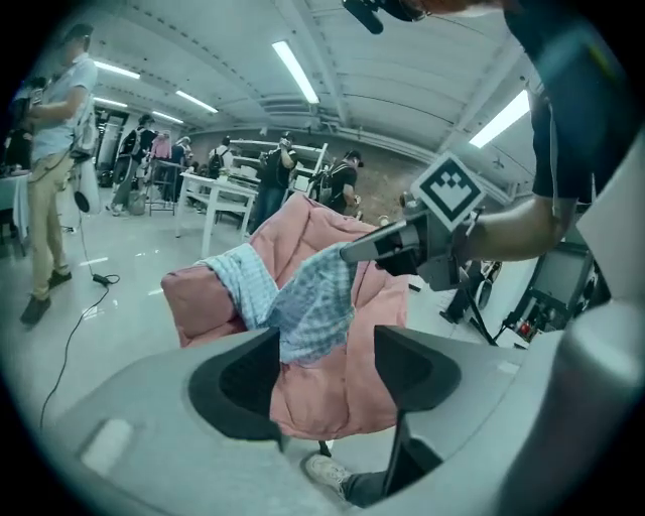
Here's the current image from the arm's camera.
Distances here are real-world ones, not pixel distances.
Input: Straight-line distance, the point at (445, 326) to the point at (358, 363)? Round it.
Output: Best guess: 2.3 m.
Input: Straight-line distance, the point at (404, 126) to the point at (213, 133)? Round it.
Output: Best guess: 5.7 m.
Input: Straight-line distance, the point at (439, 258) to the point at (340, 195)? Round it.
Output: Best guess: 1.6 m.
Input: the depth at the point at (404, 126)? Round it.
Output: 2.1 m.
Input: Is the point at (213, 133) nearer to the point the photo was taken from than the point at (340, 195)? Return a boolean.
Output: False
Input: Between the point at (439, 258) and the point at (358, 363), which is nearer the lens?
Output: The point at (439, 258) is closest.
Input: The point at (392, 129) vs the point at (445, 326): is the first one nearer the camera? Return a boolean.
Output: False
